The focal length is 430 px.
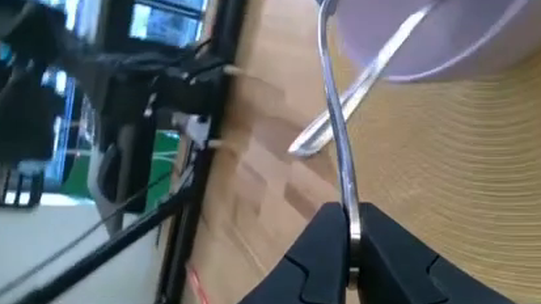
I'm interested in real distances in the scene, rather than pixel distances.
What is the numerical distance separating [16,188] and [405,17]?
31.5cm

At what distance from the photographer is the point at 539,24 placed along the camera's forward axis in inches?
6.05

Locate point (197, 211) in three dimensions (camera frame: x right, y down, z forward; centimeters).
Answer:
(-10.9, 9.0, 66.2)

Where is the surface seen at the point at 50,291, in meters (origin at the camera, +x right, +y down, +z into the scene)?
(-0.299, 0.191, 0.615)

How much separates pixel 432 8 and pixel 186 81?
406mm

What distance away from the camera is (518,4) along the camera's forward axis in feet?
0.451

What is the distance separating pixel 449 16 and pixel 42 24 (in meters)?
0.345

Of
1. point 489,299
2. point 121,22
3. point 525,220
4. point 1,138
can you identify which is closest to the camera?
point 489,299

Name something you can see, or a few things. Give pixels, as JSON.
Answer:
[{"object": "thin silver metal spoon", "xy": [326, 68]}]

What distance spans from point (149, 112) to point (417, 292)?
1.851 feet

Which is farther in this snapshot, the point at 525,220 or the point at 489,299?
the point at 525,220

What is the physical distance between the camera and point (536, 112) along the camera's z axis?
0.201 m

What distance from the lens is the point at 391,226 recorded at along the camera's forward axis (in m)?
0.087

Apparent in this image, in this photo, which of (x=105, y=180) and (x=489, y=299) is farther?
(x=105, y=180)

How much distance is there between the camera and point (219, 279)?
22.16 inches

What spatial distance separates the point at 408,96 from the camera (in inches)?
11.26

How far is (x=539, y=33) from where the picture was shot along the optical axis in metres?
0.161

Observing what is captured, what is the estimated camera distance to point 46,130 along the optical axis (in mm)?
361
